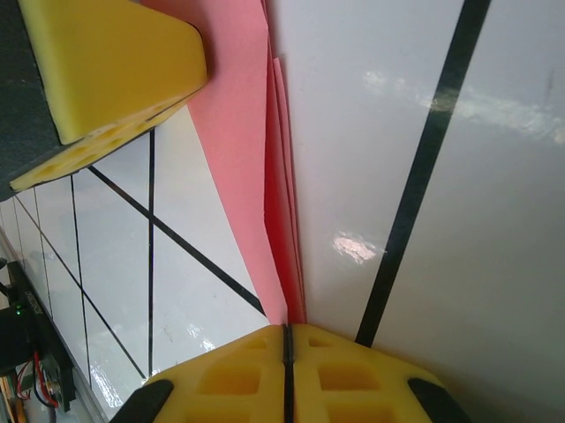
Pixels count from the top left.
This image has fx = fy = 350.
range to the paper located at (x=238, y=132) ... 94 millimeters.
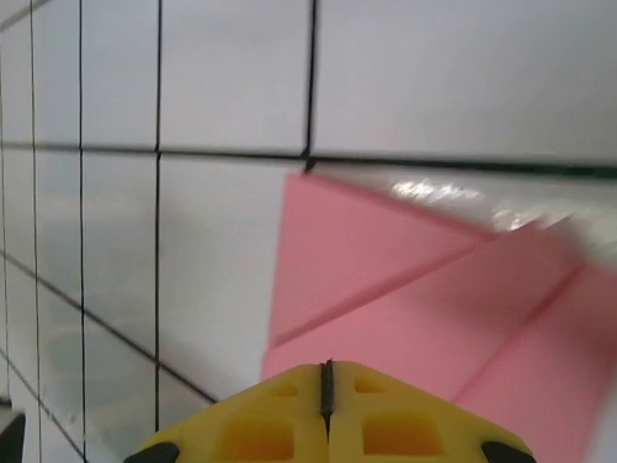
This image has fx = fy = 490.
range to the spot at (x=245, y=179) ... 175 millimeters.
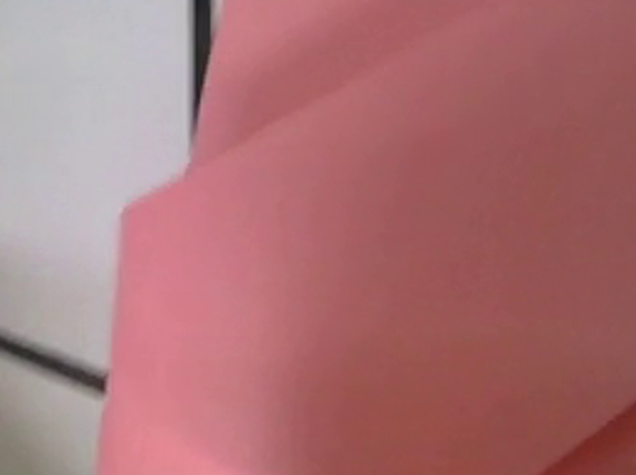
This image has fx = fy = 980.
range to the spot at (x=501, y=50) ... 96 millimeters.
